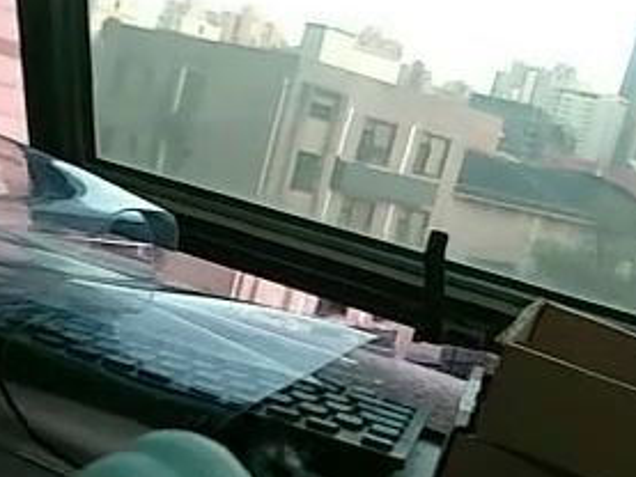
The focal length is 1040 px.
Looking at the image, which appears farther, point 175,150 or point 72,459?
point 175,150

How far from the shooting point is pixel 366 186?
0.858 metres

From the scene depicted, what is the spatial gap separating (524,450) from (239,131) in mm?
510

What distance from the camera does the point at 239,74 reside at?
2.881 ft

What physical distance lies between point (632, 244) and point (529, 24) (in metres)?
0.184

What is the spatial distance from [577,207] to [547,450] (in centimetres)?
41.0

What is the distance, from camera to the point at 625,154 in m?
0.796

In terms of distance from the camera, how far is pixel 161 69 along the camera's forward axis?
0.897 metres

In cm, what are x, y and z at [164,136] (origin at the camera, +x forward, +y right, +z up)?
(90.4, -13.4, 8.9)

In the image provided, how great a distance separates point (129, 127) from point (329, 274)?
23.2cm

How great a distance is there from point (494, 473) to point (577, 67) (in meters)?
0.444

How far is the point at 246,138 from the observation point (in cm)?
88.4

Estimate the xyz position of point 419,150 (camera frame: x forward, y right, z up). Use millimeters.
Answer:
(842, 81, 71)

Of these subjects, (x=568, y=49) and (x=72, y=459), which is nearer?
(x=72, y=459)

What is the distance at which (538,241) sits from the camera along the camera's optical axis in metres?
0.821

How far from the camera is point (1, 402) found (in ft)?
1.711

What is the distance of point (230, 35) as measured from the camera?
877mm

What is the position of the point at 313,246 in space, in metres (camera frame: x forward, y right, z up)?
(0.837, -0.004, -0.007)

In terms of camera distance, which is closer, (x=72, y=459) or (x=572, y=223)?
(x=72, y=459)

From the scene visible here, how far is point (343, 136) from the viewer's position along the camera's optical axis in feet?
2.820

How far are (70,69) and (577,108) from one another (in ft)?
1.299
